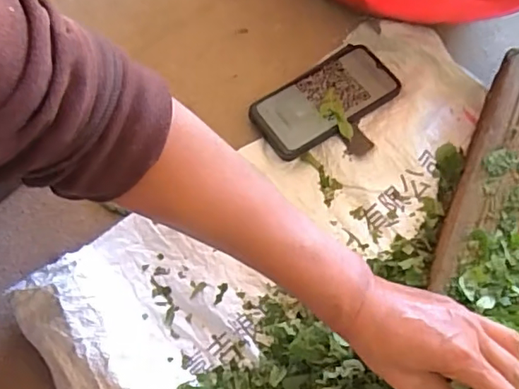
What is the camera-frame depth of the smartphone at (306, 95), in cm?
60.9
